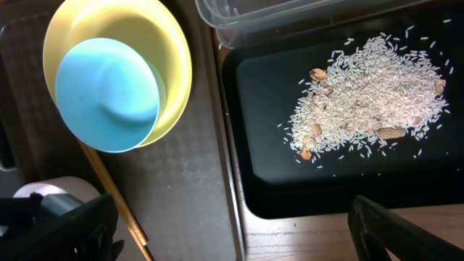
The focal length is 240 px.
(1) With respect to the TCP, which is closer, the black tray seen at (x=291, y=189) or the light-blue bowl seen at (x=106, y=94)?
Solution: The black tray.
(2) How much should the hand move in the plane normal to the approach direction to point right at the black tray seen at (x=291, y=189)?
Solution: Right by 7.5 cm and down by 11.8 cm.
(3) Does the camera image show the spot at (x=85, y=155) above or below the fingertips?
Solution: Above.
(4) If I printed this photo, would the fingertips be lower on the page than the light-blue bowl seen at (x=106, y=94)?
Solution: Yes.
